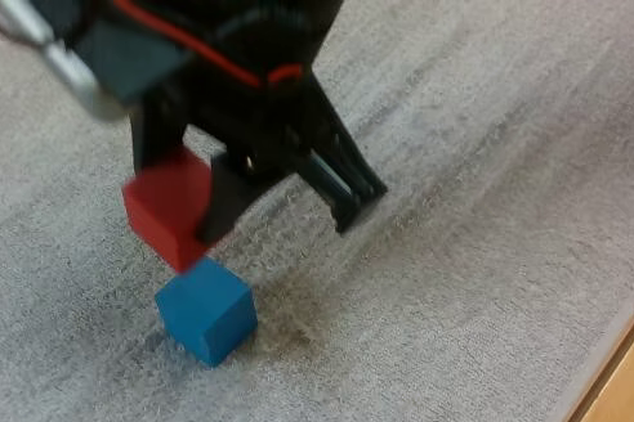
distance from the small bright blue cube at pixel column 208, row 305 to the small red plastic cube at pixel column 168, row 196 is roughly 0.081 m
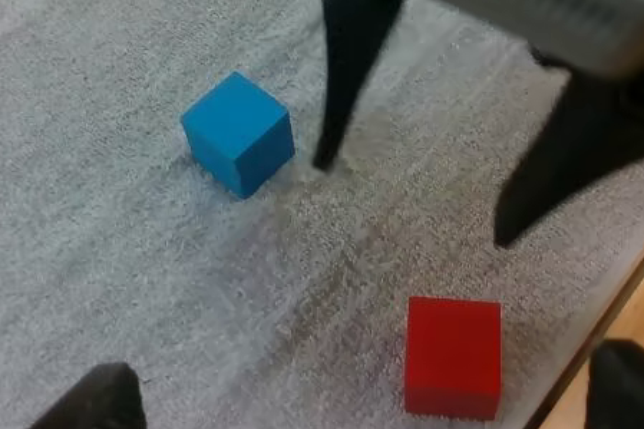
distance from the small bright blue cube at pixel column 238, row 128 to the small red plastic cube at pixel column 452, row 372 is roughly 0.158 m
